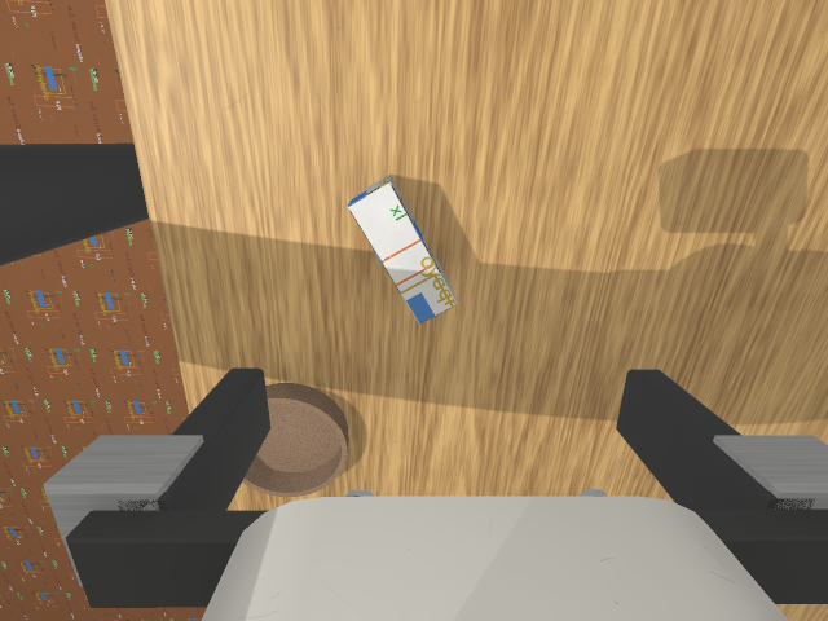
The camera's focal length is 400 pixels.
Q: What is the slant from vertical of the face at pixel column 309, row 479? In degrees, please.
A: 4 degrees
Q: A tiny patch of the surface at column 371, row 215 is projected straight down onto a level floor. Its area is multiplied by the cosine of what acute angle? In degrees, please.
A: 0 degrees
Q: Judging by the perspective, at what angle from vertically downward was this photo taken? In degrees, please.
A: 23 degrees
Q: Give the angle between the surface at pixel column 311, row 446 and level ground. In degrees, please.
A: 0 degrees
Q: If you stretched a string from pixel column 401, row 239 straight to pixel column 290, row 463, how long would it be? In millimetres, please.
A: 222 millimeters
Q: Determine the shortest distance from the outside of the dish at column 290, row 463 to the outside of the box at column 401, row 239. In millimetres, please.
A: 104 millimeters
